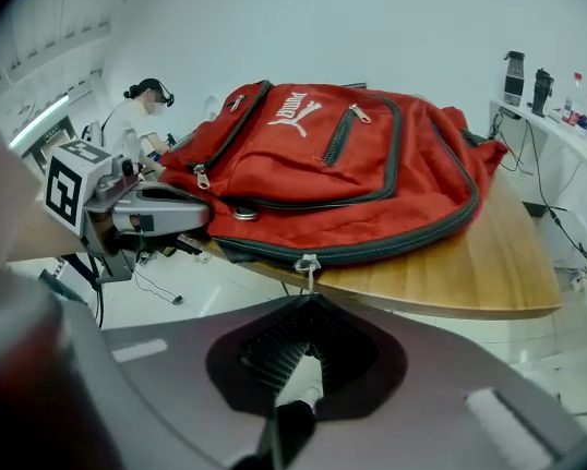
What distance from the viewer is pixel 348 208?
132mm

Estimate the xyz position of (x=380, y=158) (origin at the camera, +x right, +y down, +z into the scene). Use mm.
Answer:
(89, -79, 146)

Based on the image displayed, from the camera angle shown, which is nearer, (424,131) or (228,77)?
(424,131)

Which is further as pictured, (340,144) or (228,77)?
(228,77)

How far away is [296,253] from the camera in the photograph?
0.140 metres

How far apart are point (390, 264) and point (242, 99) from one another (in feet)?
1.016

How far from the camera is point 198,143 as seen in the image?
0.193m

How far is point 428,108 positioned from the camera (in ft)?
0.514

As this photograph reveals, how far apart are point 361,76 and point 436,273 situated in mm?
958

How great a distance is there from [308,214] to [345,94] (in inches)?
7.73

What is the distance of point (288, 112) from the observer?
161 mm

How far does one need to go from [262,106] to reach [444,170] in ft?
0.809

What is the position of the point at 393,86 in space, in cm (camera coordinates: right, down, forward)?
(46.7, -71.7, 52.4)

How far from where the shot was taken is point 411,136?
14.6 centimetres

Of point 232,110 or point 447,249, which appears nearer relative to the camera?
point 447,249

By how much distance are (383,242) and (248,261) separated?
0.120 metres

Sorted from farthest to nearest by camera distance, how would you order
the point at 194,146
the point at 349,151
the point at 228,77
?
1. the point at 228,77
2. the point at 194,146
3. the point at 349,151

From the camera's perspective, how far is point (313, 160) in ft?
0.462

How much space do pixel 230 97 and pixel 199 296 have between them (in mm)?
1335

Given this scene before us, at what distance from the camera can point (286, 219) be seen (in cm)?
16.8

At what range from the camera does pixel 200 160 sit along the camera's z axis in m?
0.186

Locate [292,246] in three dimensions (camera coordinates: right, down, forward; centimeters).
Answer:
(-0.1, 1.0, 14.0)

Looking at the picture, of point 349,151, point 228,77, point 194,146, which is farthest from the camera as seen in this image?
point 228,77
